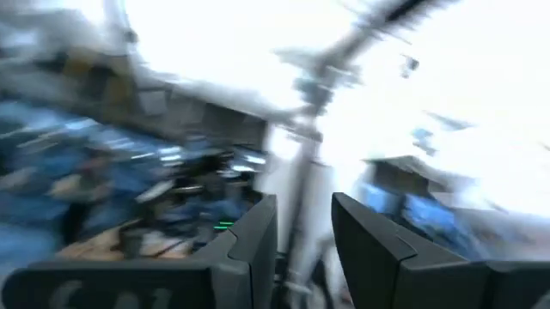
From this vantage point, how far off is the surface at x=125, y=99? ~225 cm
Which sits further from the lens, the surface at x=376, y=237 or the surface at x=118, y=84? the surface at x=118, y=84
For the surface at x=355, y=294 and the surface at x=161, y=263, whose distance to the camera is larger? the surface at x=355, y=294
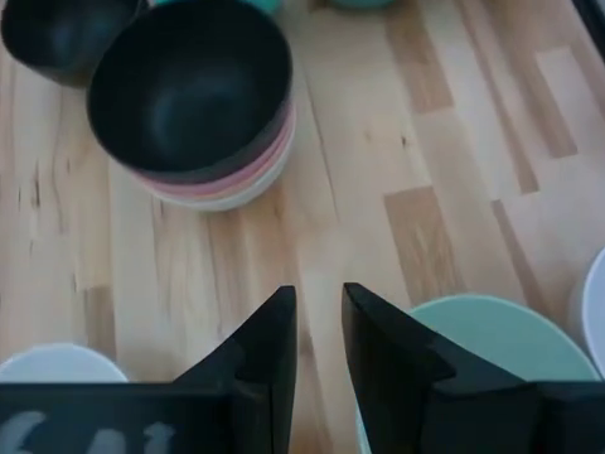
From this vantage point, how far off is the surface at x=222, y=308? ~36 cm
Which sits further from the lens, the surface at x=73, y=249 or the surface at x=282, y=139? the surface at x=73, y=249
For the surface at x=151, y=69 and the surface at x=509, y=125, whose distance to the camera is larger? the surface at x=509, y=125
